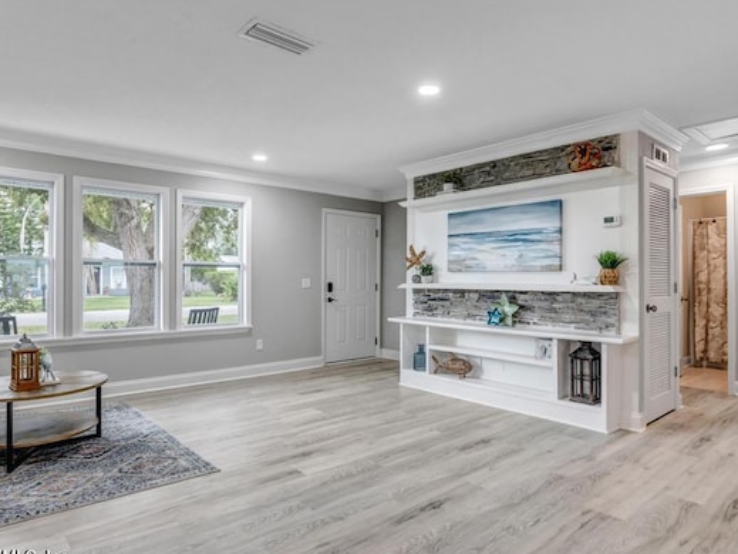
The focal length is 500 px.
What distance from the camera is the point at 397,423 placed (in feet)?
13.2

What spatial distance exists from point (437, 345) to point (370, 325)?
2.14 meters

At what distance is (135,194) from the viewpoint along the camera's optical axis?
205 inches

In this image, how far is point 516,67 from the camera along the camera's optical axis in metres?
3.04

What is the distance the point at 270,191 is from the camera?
622cm

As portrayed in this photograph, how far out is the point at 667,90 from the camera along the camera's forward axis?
3.40m

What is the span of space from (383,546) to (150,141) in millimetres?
4077

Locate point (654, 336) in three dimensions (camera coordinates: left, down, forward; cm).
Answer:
(-241, 50, 419)

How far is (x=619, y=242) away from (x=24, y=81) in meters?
4.48

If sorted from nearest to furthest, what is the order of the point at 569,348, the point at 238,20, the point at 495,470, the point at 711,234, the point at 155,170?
1. the point at 238,20
2. the point at 495,470
3. the point at 569,348
4. the point at 155,170
5. the point at 711,234

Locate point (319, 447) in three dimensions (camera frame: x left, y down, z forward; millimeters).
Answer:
(348, 1193, 3448)

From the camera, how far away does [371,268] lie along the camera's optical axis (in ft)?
24.0

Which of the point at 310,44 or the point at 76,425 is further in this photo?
the point at 76,425

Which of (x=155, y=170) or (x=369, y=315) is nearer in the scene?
(x=155, y=170)

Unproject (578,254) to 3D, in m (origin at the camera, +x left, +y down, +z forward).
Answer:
(-1.81, -0.20, 4.31)

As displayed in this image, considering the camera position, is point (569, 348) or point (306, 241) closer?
point (569, 348)

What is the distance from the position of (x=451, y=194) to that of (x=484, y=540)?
349cm

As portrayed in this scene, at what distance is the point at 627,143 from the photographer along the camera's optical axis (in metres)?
3.98

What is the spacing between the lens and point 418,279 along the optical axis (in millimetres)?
5592

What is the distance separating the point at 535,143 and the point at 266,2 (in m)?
2.94

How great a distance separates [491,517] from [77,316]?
4211mm

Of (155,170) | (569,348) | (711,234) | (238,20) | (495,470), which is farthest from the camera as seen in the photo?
(711,234)

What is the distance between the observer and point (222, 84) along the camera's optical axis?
3289mm
